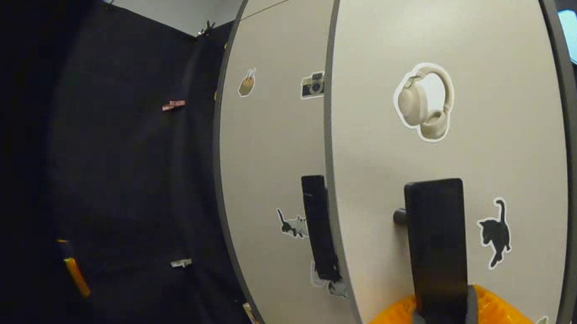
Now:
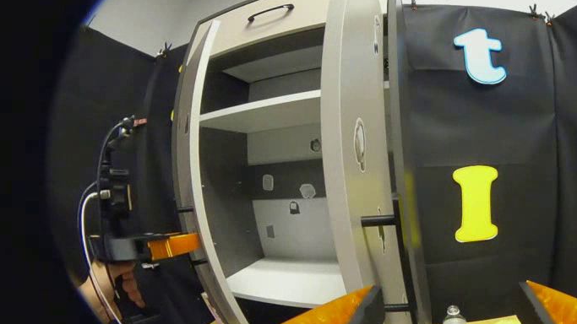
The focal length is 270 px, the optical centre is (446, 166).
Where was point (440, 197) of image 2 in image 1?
hidden
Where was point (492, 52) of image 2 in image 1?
out of view
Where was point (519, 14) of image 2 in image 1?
out of view
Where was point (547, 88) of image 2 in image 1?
out of view
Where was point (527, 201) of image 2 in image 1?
out of view
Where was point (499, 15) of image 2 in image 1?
out of view
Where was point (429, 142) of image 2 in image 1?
hidden
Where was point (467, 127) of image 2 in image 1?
hidden
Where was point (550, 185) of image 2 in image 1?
out of view
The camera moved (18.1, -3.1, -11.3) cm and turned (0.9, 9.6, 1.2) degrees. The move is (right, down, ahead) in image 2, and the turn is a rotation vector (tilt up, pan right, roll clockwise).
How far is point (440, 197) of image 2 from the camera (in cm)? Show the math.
Same point in image 1: hidden, so can't triangulate
Depth ~ 98.3 cm
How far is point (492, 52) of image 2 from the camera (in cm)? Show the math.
Same point in image 1: out of view, so can't triangulate
Depth ~ 103.0 cm
